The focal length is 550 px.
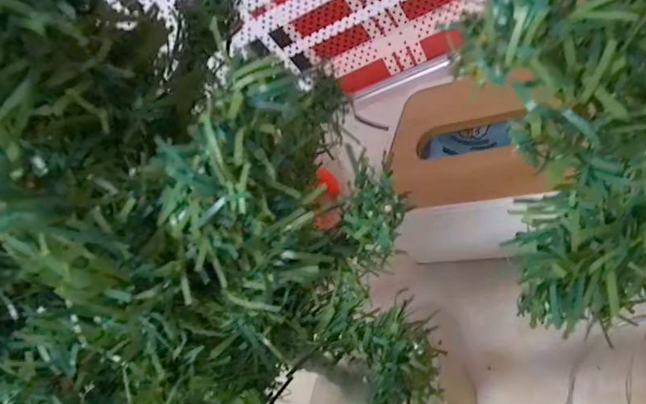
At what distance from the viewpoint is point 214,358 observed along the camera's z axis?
0.199 m

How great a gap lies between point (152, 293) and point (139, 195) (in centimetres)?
2.5

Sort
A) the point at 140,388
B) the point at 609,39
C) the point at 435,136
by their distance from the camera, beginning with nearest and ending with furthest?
the point at 609,39 < the point at 140,388 < the point at 435,136

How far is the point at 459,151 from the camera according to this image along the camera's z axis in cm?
38.4

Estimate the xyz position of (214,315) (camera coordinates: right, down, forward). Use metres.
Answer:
(-0.032, 0.034, 0.183)

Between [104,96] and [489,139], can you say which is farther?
[489,139]

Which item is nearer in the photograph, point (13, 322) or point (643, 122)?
point (643, 122)

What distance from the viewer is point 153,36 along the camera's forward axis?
0.187 meters

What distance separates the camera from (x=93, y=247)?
6.21 inches

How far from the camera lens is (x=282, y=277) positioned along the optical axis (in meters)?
0.183

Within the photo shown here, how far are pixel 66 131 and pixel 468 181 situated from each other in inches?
9.99

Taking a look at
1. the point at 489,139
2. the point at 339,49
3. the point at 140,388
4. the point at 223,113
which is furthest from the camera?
the point at 339,49

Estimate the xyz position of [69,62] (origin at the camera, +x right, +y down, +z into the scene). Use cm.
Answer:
(-5.8, -3.0, 15.7)

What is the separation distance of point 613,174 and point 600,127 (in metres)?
0.015

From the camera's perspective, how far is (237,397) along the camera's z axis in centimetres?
21.6

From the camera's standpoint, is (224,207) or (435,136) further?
(435,136)

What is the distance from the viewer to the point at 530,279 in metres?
0.153

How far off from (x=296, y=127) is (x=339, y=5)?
0.473 m

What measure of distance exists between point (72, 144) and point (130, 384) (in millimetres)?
81

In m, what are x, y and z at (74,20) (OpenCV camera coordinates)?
(-0.057, -0.039, 0.158)

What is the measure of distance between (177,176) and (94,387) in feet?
0.321

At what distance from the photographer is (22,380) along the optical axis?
0.202m

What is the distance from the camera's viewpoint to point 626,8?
107 millimetres
